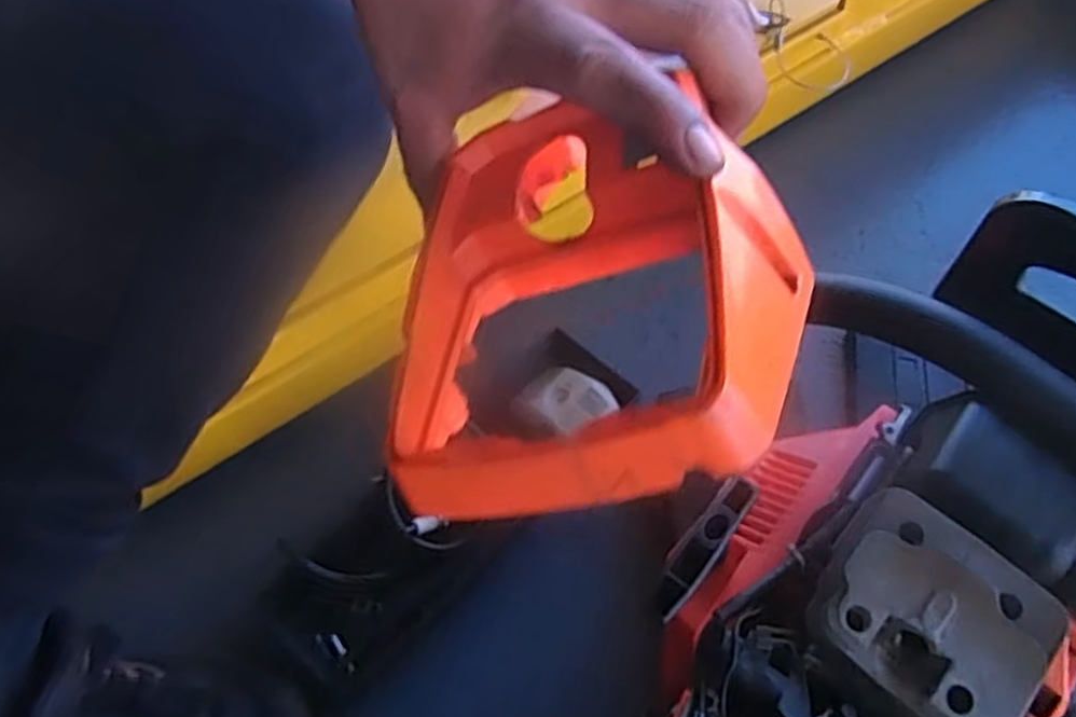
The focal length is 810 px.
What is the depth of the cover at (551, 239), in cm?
24.8
